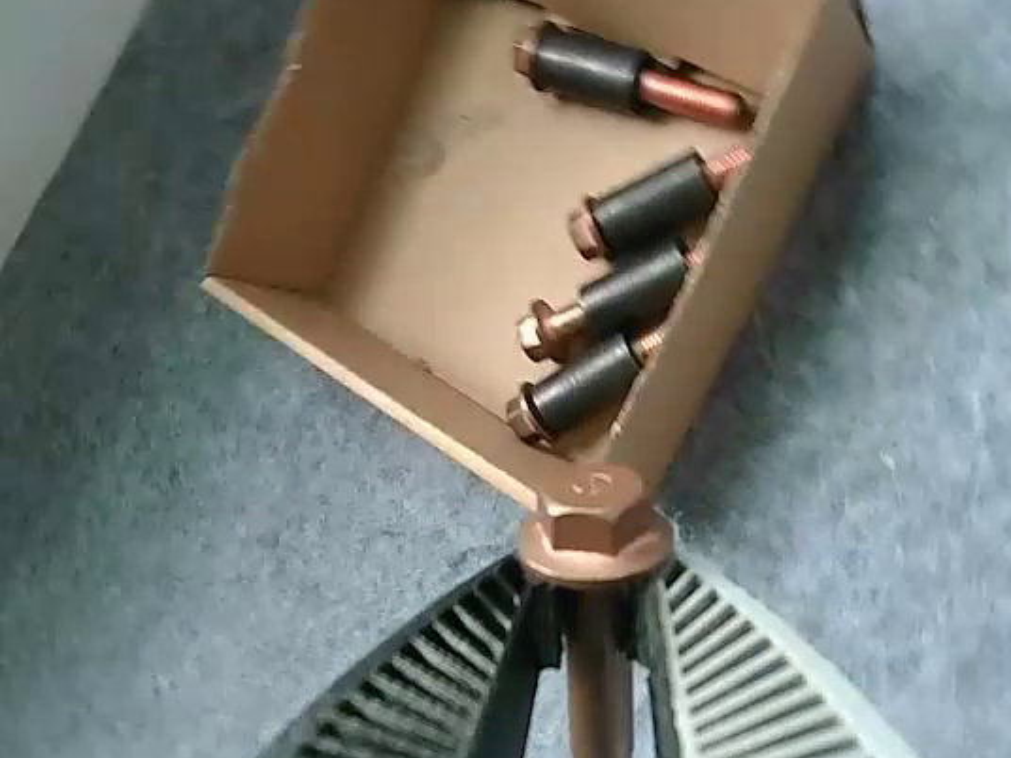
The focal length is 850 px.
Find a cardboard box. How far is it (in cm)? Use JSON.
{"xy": [408, 181], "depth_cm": 29.8}
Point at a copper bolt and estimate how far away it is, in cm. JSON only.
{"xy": [596, 536], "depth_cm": 11.3}
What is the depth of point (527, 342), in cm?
25.9
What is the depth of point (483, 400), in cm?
28.2
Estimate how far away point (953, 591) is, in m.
0.23
